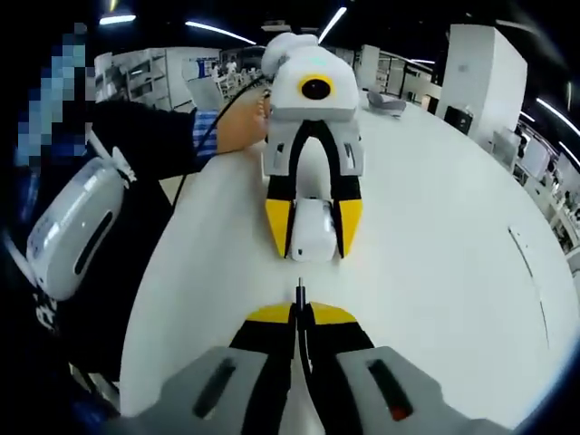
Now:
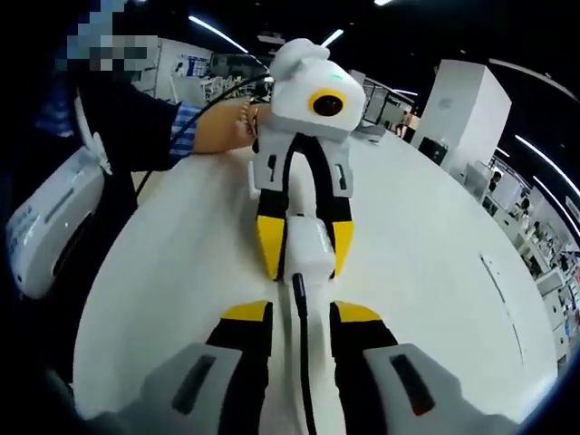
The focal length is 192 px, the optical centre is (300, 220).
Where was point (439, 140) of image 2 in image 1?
[463, 108]
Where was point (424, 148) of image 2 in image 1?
[449, 117]
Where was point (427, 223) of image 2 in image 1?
[449, 196]
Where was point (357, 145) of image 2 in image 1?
[379, 122]
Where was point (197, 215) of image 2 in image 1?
[223, 209]
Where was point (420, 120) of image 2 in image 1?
[442, 88]
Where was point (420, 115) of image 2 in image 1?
[440, 84]
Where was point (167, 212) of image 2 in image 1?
[197, 210]
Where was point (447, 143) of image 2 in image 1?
[472, 111]
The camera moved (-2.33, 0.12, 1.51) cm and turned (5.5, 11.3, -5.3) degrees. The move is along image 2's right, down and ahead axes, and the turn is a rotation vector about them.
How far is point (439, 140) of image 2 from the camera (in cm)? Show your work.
In image 1: (463, 108)
Lens distortion: too large to triangulate
Depth ≈ 222.0 cm
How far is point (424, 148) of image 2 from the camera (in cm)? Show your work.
In image 1: (449, 117)
Lens distortion: too large to triangulate
Depth ≈ 227.6 cm
